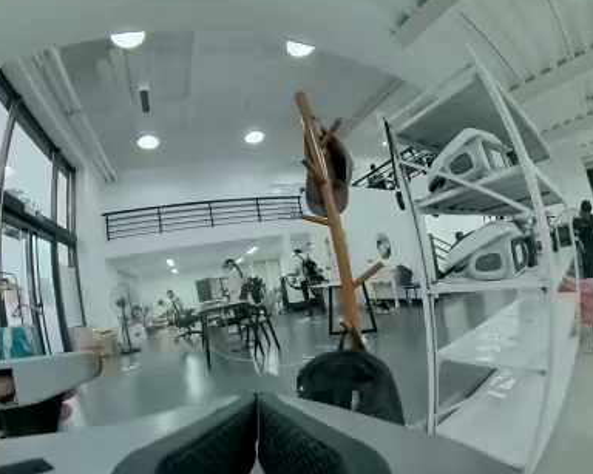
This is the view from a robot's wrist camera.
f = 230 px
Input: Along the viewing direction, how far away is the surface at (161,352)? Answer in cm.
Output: Approximately 332.2 cm.
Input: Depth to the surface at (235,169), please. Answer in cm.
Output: 676.0 cm, roughly.
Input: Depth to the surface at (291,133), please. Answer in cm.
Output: The camera is 656.8 cm from the surface at (291,133).
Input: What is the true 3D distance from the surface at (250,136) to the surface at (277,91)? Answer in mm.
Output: Roughly 1458 mm in a straight line.
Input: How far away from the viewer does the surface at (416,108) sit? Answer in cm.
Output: That's 110.6 cm.
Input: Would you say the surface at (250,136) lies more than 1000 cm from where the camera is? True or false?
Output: False.
